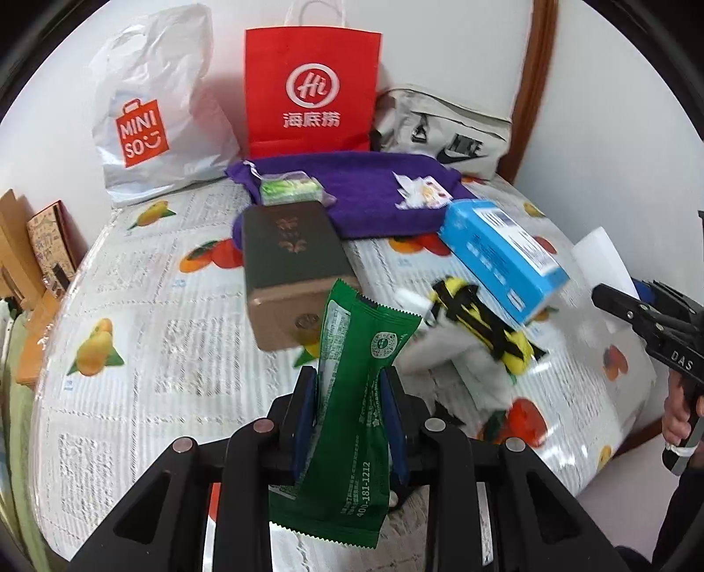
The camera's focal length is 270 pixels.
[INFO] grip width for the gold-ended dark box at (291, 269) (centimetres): 8
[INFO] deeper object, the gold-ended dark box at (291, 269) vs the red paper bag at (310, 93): red paper bag
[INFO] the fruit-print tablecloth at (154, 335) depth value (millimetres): 201
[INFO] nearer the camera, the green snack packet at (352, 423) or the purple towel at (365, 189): green snack packet
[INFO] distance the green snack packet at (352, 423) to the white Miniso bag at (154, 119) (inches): 17
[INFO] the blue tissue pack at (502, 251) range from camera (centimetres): 25
